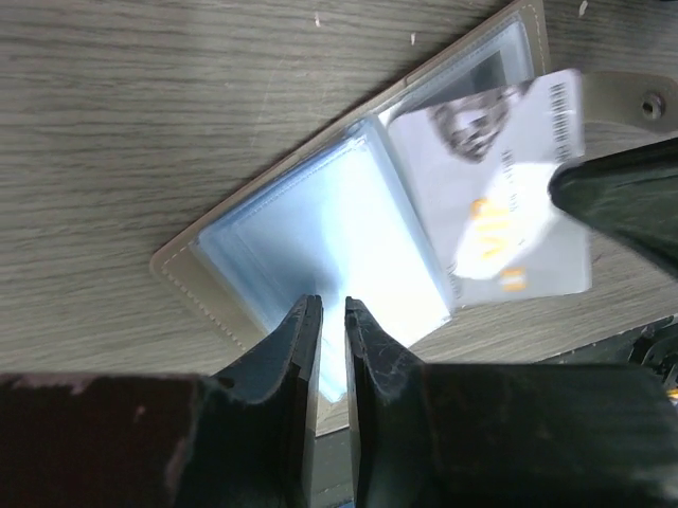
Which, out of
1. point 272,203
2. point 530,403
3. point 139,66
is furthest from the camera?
point 272,203

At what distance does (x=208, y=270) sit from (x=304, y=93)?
6.5 centimetres

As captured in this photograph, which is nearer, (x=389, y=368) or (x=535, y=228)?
(x=389, y=368)

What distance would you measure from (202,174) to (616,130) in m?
0.195

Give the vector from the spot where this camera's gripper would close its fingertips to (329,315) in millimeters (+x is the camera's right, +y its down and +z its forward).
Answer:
(0, 4, 5)

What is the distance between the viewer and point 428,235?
0.158 m

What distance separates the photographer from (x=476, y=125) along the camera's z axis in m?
0.133

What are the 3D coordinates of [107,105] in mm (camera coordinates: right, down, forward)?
(-60, -39, 107)

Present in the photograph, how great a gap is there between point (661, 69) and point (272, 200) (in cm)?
20.1

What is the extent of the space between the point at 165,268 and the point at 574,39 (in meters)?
0.179

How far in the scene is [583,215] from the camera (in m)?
0.132

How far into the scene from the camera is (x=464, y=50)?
141 millimetres

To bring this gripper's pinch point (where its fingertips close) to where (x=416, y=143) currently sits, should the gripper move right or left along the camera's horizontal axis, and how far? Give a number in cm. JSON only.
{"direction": "right", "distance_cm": 2.9}

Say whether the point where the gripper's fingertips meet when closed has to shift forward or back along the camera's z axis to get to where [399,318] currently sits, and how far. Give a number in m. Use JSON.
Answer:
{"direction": "forward", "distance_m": 0.019}

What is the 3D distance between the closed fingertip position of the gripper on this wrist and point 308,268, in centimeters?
1.7

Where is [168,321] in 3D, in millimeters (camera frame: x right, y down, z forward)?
(-58, 22, 140)

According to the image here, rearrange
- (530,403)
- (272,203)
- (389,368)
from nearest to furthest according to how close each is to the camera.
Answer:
(530,403) → (389,368) → (272,203)

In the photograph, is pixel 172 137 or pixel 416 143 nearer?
pixel 172 137

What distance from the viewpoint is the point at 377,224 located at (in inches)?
5.71

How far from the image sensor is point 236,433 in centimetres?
4.5

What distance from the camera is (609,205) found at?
126 millimetres

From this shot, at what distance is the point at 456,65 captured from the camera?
5.52 inches

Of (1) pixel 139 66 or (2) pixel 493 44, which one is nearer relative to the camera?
(1) pixel 139 66

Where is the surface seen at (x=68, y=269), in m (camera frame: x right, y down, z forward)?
(-0.078, 0.004, 0.119)

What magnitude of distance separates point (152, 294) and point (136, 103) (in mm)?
58

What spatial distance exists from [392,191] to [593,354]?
0.239m

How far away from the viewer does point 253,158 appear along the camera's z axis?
0.129 meters
